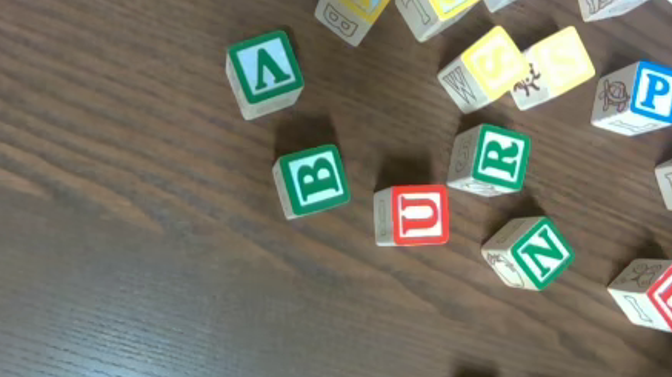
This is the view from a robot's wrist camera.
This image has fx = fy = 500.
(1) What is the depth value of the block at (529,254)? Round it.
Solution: 10in
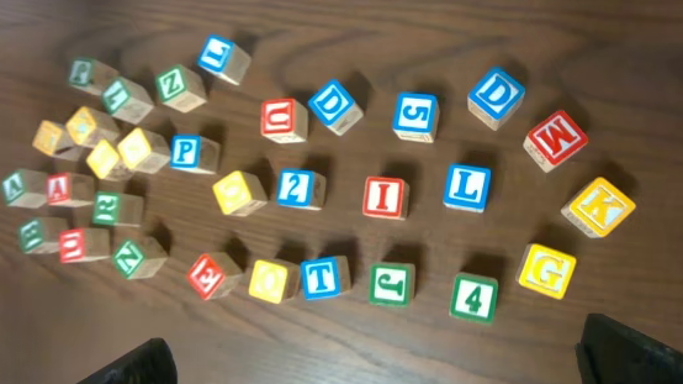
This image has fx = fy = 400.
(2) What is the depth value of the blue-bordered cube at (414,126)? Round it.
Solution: 12in
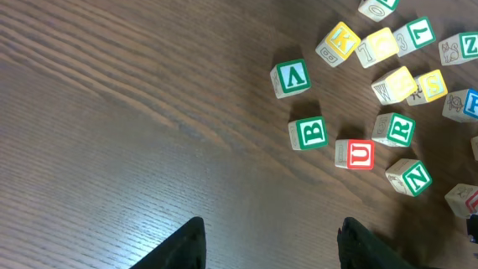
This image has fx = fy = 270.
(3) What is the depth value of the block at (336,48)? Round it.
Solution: 11in
